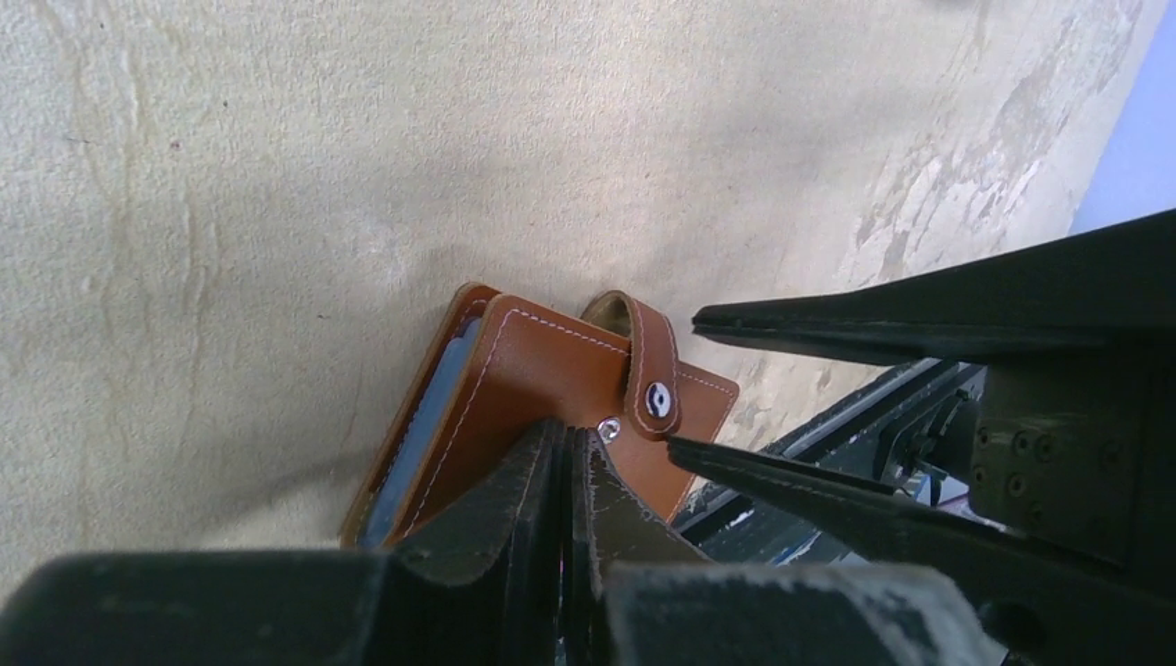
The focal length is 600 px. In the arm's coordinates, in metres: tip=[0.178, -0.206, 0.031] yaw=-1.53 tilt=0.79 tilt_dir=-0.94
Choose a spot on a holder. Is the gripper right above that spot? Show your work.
Holder: at (541, 376)
Where the gripper would land: (506, 394)
Error right in the image ≈ -0.002 m
Error up in the image ≈ 0.015 m
Image right, in the arm's axes = (cos(yaw), sin(yaw)) = (cos(-1.53), sin(-1.53)) = (0.041, -0.999)
Image up, in the arm's axes = (-sin(yaw), cos(yaw)) = (0.999, 0.041)
Move = error right · image right + error up · image up = -0.002 · (0.041, -0.999) + 0.015 · (0.999, 0.041) = (0.015, 0.003) m
Goal = tip + move = (0.178, -0.206) + (0.015, 0.003) = (0.193, -0.203) m
Distance to move = √(0.015² + 0.003²) = 0.015 m
Lined up (within 0.02 m)? 0.015 < 0.02, so yes
